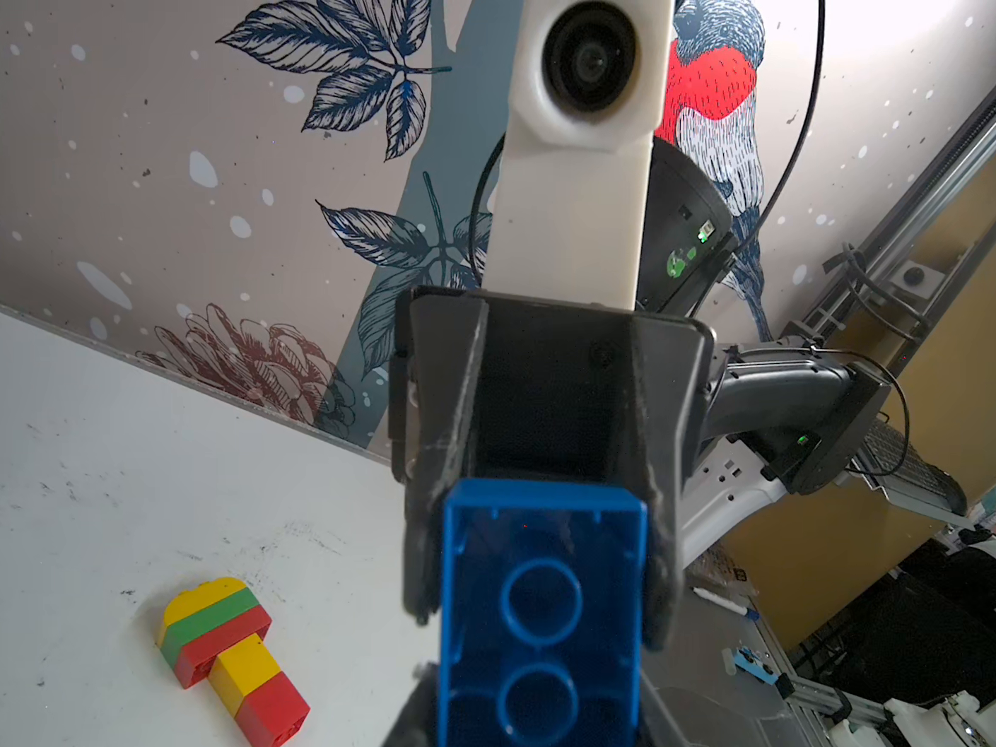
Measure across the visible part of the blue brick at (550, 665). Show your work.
Physical span ≈ 3.2 cm
Edge pixels: (441, 662), (639, 669)
Span in pixels = √((639 - 441)² + (669 - 662)²) = 198 px
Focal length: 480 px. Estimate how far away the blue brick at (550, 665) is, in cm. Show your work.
Distance = focal length · physical span / span in pixels = 480 · 3.2 / 198 = 7.8 cm
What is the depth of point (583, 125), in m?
0.118
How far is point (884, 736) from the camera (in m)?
0.850
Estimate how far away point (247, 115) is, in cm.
50.2
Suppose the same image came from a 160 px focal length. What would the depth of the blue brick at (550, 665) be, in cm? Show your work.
Distance = focal length · physical span / span in pixels = 160 · 3.2 / 198 = 2.6 cm
